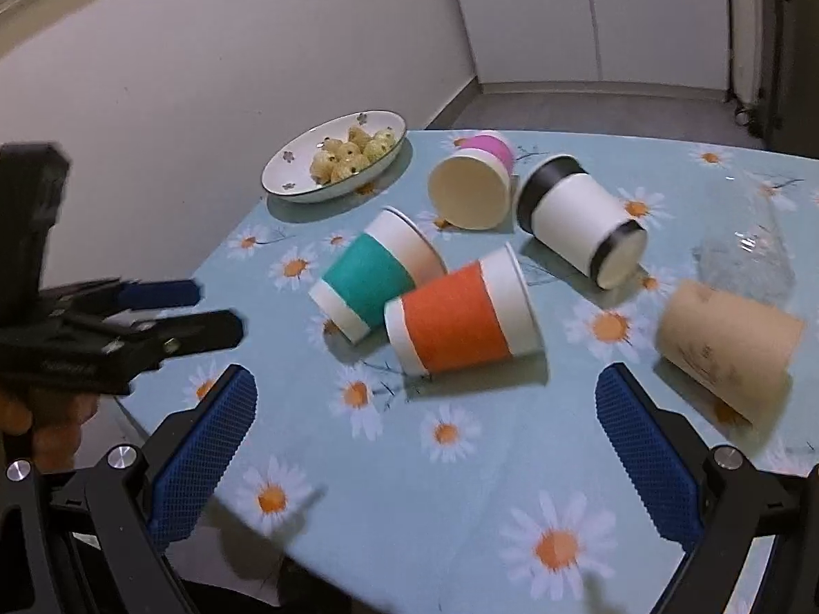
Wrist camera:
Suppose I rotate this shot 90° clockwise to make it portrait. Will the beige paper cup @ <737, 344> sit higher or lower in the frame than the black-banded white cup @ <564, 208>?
lower
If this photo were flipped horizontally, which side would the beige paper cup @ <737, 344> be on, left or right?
left
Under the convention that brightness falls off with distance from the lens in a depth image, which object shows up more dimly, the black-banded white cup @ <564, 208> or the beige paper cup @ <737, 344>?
the black-banded white cup
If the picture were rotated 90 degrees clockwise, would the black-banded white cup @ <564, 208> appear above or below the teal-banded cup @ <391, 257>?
below
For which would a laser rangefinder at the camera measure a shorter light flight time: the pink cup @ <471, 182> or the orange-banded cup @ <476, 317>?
the orange-banded cup
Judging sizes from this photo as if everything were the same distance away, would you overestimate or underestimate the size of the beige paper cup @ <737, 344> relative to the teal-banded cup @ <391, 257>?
overestimate
